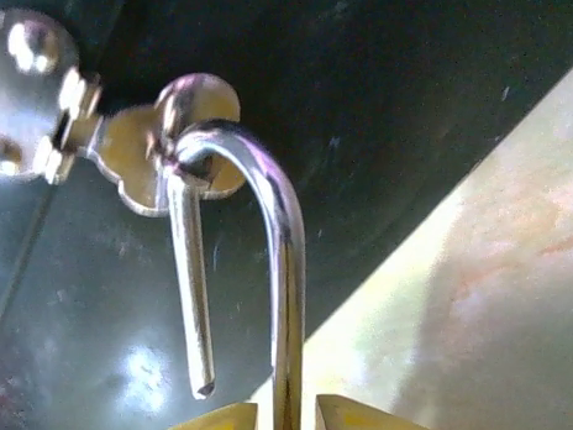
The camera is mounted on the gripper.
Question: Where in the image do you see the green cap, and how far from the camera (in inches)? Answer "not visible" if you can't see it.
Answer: not visible

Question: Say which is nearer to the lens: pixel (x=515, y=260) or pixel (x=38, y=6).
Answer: pixel (x=38, y=6)

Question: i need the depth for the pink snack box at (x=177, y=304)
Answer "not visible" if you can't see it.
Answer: not visible

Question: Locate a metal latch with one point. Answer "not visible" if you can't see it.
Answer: (x=67, y=124)

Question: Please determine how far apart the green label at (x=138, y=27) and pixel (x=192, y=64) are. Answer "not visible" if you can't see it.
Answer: not visible

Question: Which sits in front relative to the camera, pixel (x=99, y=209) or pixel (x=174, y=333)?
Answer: pixel (x=99, y=209)

